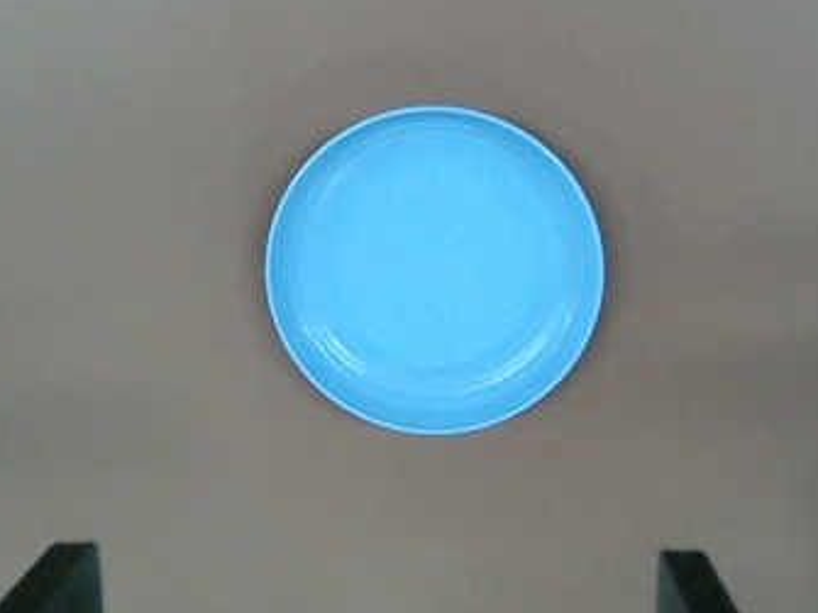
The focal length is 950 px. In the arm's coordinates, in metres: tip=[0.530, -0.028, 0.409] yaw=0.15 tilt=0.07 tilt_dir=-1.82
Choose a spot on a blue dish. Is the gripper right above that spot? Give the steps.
Blue dish: pixel (435, 269)
Spot straight below the gripper: (443, 206)
Offset right in the image ≈ -0.005 m
Offset up in the image ≈ -0.039 m
Image right, in the arm's axes = (cos(yaw), sin(yaw)) = (cos(0.15), sin(0.15)) = (0.989, 0.149)
Image up, in the arm's axes = (-sin(yaw), cos(yaw)) = (-0.149, 0.989)
Move = offset right × image right + offset up × image up = -0.005 × (0.989, 0.149) + (-0.039) × (-0.149, 0.989) = (0.001, -0.039) m
Target = tip + move = (0.530, -0.028) + (0.001, -0.039) = (0.531, -0.067) m
Length of the move = √(0.001² + (-0.039)²) = 0.039 m
Lined up (within 0.02 m)? 0.039 ≥ 0.02, so no
